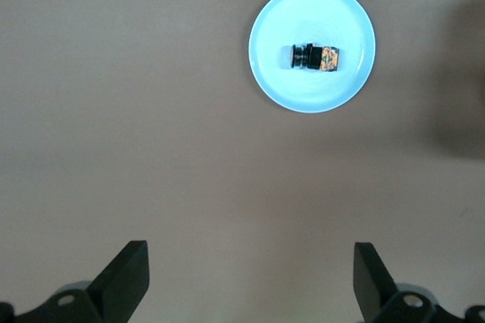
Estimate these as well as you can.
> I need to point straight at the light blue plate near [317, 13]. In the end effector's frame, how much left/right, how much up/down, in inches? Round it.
It's 3 inches to the right and 8 inches up.
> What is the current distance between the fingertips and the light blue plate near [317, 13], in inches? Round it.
The gap is 17 inches.
